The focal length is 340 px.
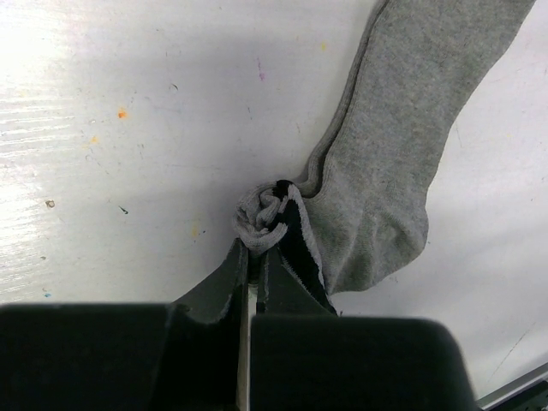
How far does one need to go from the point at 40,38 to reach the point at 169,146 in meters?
0.05

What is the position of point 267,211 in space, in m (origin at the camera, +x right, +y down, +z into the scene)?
(-0.002, 0.002, 0.144)

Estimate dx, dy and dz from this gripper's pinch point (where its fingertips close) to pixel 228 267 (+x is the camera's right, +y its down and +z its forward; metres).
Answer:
(-0.008, 0.001, -0.042)

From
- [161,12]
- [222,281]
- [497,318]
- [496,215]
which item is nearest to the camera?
[222,281]

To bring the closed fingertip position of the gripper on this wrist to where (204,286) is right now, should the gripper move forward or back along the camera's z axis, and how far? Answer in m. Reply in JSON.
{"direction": "back", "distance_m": 0.058}

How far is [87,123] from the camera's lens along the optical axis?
0.12 metres

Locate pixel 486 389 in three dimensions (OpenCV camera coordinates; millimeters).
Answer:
(225, 191, 349)

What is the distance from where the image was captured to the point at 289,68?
0.14 meters

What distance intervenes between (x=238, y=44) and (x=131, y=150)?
6.0 centimetres

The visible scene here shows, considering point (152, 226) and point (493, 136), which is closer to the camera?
point (152, 226)

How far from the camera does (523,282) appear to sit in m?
0.30

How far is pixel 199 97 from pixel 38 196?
0.07 meters

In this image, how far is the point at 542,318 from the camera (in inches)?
13.41

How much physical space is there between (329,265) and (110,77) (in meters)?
0.13

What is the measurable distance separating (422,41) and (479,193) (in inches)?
4.67

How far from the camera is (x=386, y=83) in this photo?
0.532 feet

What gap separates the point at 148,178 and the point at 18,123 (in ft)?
0.15

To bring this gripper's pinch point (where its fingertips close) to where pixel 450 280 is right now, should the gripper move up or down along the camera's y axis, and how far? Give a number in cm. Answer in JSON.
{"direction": "down", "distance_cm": 3.7}

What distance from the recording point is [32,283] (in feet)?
0.44

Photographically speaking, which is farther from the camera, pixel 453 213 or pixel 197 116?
pixel 453 213

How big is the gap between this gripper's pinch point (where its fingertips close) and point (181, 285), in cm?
4.4

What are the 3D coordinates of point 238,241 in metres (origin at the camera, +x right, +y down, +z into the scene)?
(-0.014, 0.014, 0.141)

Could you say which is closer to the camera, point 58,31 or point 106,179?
point 58,31

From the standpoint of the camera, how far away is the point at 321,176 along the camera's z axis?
16.7cm

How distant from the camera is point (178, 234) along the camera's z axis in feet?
0.49

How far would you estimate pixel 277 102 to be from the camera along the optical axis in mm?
148

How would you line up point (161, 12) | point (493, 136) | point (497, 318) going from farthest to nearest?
point (497, 318), point (493, 136), point (161, 12)
